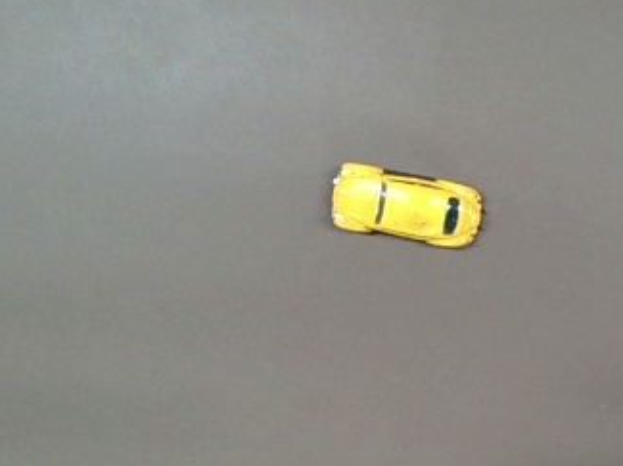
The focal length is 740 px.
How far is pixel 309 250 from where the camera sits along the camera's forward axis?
1.853 ft

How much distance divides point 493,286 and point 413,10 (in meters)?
0.21

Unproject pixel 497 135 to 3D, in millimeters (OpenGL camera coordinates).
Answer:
(134, 71, -529)

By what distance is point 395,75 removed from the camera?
0.54m

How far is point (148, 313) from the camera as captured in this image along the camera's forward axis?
0.59 meters

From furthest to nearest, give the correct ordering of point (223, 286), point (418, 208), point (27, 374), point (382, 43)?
point (27, 374), point (223, 286), point (382, 43), point (418, 208)

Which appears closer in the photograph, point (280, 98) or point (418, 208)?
point (418, 208)

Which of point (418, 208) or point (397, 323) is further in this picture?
point (397, 323)

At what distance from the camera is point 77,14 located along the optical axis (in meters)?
0.59

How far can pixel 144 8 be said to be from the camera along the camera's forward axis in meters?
0.58

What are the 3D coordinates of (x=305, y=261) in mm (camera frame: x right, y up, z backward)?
(-3, -22, -566)

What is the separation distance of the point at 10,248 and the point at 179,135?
0.16 meters

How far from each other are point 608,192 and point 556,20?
0.13 metres

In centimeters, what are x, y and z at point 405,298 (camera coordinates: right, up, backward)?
(7.1, -4.9, -55.1)

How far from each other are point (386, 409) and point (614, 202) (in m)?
0.23

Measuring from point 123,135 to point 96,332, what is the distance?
15.4 cm

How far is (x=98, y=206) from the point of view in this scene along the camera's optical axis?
59.7 cm

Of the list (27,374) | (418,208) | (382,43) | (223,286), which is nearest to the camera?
(418,208)

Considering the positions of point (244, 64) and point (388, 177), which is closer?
point (388, 177)

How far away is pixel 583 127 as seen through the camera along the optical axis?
1.690 feet

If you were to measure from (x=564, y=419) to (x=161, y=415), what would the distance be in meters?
0.31

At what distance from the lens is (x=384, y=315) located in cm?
55.5

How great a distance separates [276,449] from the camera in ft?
1.91
